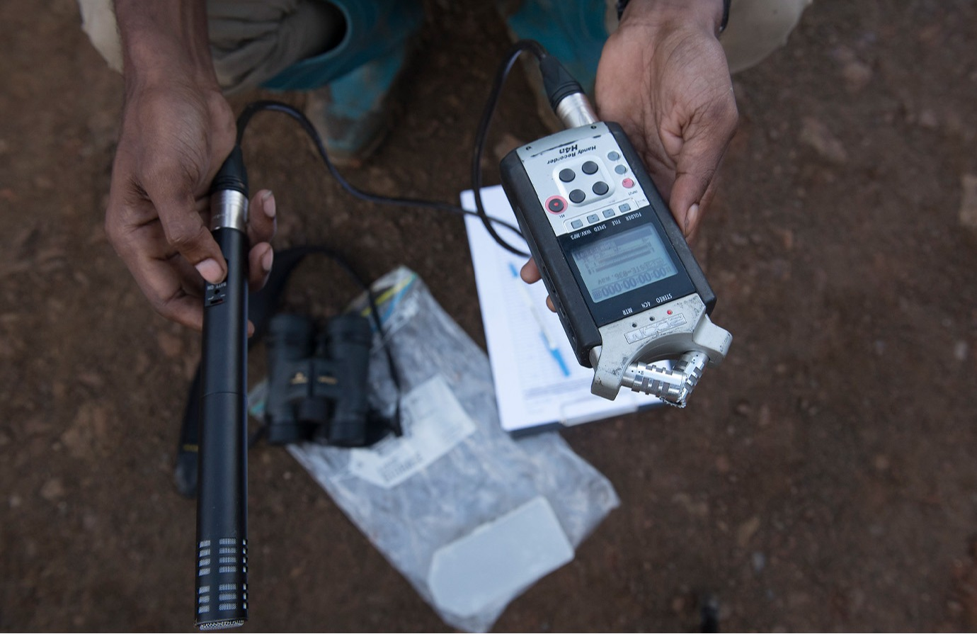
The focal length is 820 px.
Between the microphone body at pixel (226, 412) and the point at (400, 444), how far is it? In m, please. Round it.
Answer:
0.27
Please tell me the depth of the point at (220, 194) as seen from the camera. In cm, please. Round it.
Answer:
47
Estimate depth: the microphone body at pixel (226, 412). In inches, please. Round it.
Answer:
16
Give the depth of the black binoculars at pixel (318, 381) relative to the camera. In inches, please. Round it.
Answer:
24
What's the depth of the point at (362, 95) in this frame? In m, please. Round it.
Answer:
0.72
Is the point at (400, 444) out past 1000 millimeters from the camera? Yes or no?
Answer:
No.
